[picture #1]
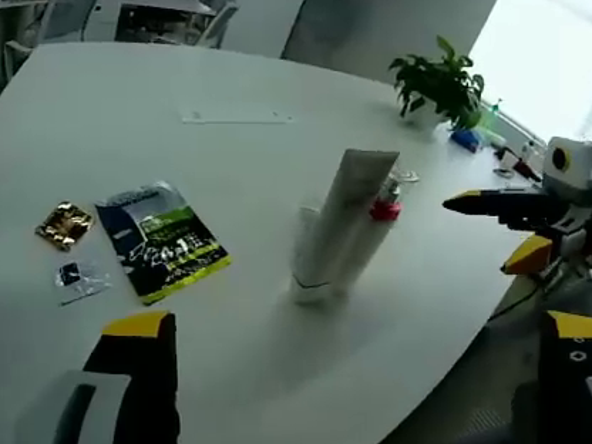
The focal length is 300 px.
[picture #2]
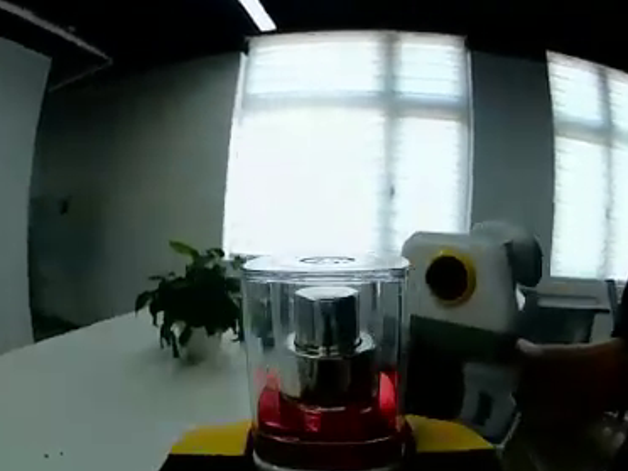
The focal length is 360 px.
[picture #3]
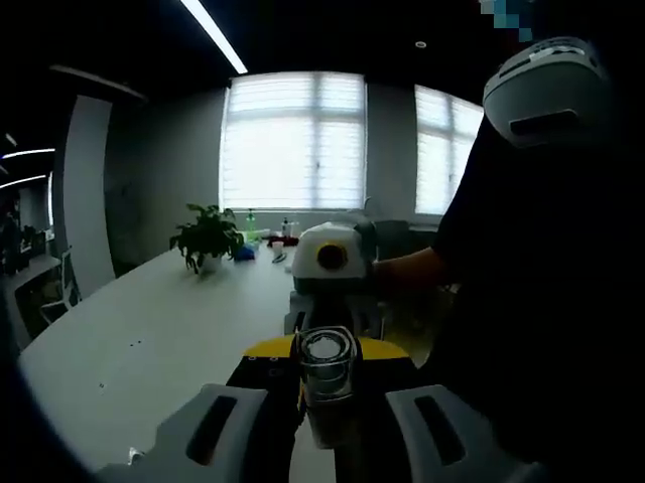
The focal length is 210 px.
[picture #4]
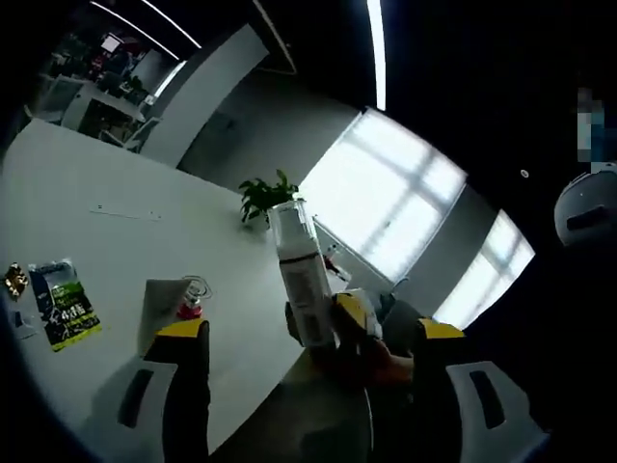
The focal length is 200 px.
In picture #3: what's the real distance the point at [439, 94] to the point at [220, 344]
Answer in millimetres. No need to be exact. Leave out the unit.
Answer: 3368
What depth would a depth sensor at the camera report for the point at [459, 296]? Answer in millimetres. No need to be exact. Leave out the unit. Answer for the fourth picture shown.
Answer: 2040
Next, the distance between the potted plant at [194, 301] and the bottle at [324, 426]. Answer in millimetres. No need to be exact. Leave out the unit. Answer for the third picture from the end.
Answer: 1002
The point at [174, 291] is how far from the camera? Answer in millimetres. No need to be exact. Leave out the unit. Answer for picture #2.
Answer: 1019
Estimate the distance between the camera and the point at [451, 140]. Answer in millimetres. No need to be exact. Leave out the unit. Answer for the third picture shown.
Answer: 2299
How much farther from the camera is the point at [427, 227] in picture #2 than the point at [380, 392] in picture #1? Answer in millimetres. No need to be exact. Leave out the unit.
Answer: 2147
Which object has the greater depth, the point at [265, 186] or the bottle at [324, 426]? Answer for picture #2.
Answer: point at [265, 186]
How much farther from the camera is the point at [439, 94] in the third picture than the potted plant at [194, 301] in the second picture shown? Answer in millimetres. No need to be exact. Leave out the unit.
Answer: 1116
